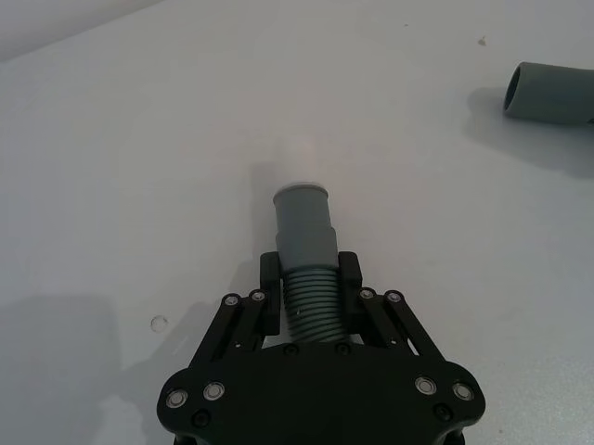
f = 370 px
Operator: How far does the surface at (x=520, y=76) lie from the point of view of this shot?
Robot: 202 millimeters
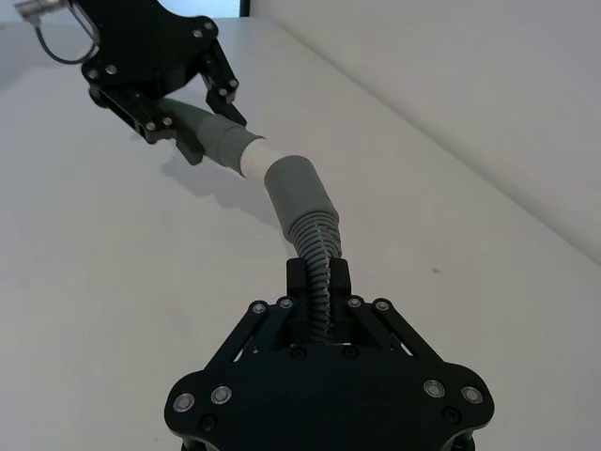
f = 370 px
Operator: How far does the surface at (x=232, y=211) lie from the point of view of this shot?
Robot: 359 millimeters
